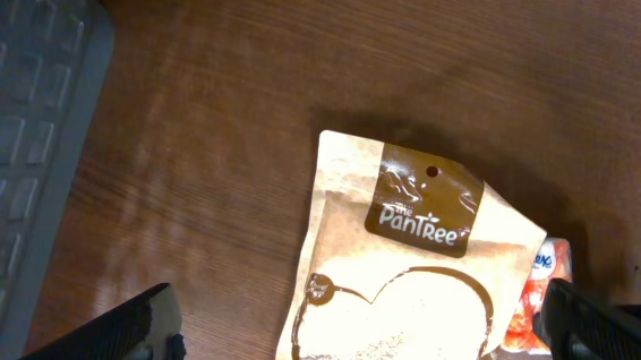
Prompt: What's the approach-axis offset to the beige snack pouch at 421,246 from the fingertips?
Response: 128 millimetres

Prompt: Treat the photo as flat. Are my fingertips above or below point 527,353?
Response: above

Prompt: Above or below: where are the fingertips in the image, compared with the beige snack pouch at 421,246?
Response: below

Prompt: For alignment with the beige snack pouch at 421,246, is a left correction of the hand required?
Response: no

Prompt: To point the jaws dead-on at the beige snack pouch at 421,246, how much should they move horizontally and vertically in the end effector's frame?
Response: 39 millimetres to the right, then 80 millimetres down

